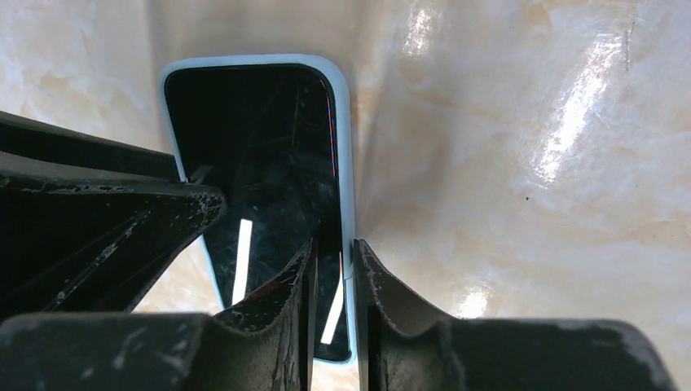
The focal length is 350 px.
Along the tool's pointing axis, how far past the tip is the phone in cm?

2.9 cm

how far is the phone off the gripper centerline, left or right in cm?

left 2.9 cm

